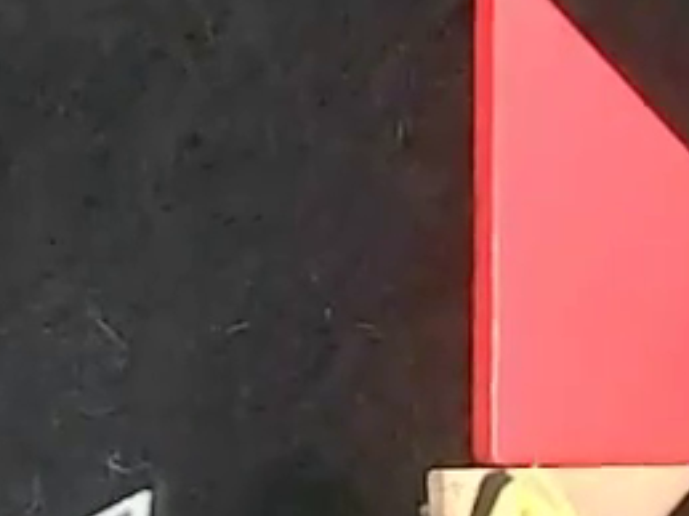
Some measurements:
1. Compute the depth of point (219, 272) in camera coordinates. (in cm)
16.0
2. Give the depth of point (184, 158) relative to the camera. (in cm)
16.1
3. From this vantage point, how far off is point (107, 387), in cm?
15.6
4. How far does point (549, 349) lie from the point of view of this shot, in cm?
15.9
5. In this photo, does point (6, 46) lie less than 7 cm from the point the shot was taken from? Write 1 for yes and 0 for no.
0
6. Estimate how far from the lens point (360, 144) is. (in cm)
16.6
